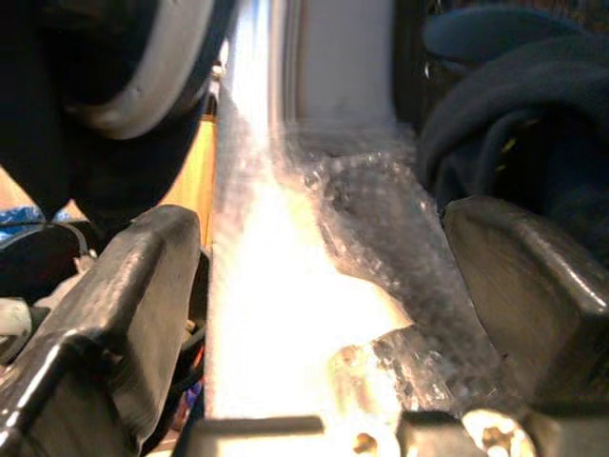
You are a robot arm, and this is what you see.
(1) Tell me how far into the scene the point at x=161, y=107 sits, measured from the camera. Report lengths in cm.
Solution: 24 cm.
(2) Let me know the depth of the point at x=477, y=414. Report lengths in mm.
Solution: 56 mm.
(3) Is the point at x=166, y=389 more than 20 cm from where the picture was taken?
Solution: No.
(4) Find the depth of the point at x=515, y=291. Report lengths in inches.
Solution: 3 in.
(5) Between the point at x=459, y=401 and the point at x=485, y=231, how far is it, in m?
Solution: 0.06 m.
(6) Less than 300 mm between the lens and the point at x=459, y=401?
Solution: Yes.
